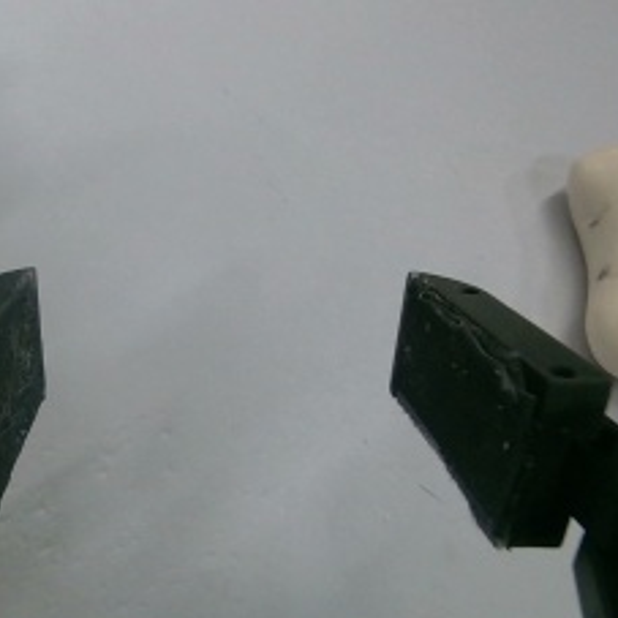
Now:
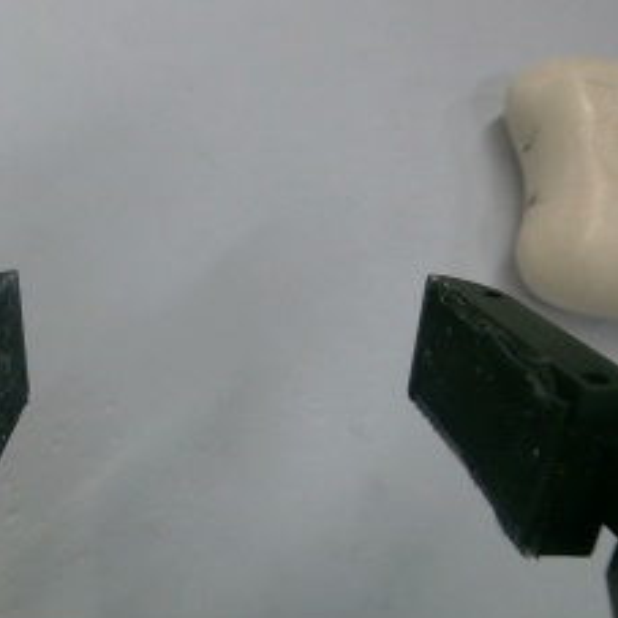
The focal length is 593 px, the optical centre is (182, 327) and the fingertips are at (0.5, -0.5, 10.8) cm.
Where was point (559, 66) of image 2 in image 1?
out of view
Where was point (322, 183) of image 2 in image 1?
[387, 230]
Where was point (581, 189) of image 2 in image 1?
out of view
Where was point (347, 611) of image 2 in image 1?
out of view
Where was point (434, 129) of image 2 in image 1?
[495, 195]
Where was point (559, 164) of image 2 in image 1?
out of view
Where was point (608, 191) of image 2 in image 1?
out of view
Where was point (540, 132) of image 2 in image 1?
[610, 209]
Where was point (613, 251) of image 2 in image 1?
out of view
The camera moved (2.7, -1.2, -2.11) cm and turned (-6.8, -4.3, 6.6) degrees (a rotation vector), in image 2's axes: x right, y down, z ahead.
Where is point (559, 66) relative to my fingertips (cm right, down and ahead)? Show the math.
In image 1: out of view, so can't triangulate
Estimated depth: about 19.5 cm
Right of the camera: about 12.5 cm
Down from the camera: about -8.7 cm
Offset = (right, down, depth) - fingertips = (12.5, -8.7, 19.5) - (0.5, -0.5, 10.8) = (12.0, -8.2, 8.7) cm
Would closing now pinch that exact spot? no
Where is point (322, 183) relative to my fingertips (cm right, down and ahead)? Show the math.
In image 1: (387, 230)
Lens distortion: small
With the camera's turn undone = (387, 230) rotated by (6.8, 4.3, -6.6) degrees = (428, 125)
Parallax in x = 428 - 322 = 106 px
Pixels from centre = 428 - 182 = 246 px
Depth = (focal length * move right - pixels from centre * move ahead) / parallax = (593 * 2.7 - 246 * (-2.11)) / 106 = (1601.1 - (-519.06)) / 106 = 2120.16 / 106 = 20.0 cm
Right of the camera = (x - centre x) * depth / focal length = (322 - 182) * 20.0 / 593 = 4.7 cm
Down from the camera = (y - centre y) * depth / focal length = (183 - 327) * 20.0 / 593 = -4.9 cm
Offset = (right, down, depth) - fingertips = (4.7, -4.9, 20.0) - (0.5, -0.5, 10.8) = (4.2, -4.4, 9.2) cm
Would closing now pinch that exact spot? no
